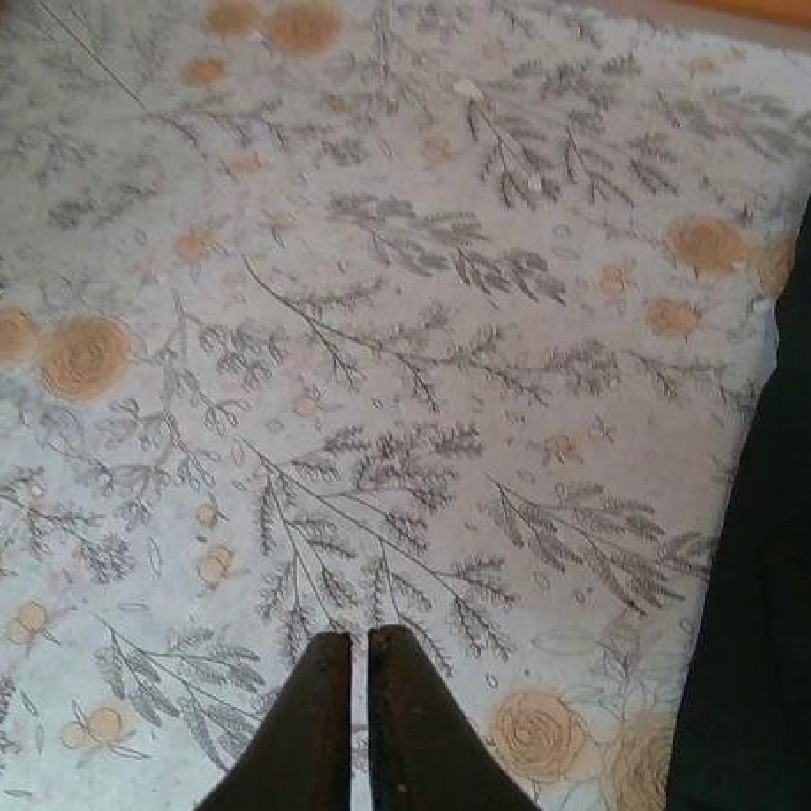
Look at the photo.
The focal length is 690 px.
Prompt: To push the flowered desk cover near (x=234, y=327) off the nearer of the photo's left and right edges, which side of it do I poke, right or left?
[A] right
[B] left
Response: [A] right

Prompt: After a quarter turn to the right, which edge would the black garment near (x=792, y=725) be closer to, the bottom or top?
[A] bottom
[B] top
Response: [A] bottom

